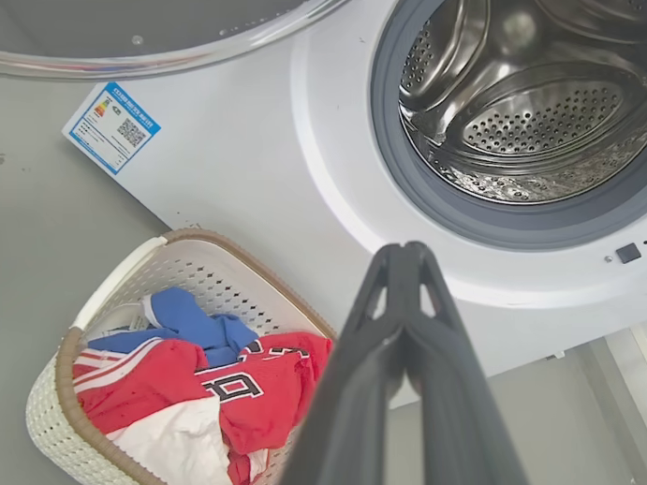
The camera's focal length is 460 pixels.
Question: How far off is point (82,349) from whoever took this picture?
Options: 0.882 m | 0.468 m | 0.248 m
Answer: 0.468 m

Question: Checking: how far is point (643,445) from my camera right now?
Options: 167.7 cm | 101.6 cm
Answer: 167.7 cm

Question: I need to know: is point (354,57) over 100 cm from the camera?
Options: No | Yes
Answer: No

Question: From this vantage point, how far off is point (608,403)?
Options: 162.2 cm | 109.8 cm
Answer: 162.2 cm

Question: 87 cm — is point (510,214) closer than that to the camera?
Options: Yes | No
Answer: Yes

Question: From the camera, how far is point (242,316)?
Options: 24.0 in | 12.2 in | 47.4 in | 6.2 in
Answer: 24.0 in

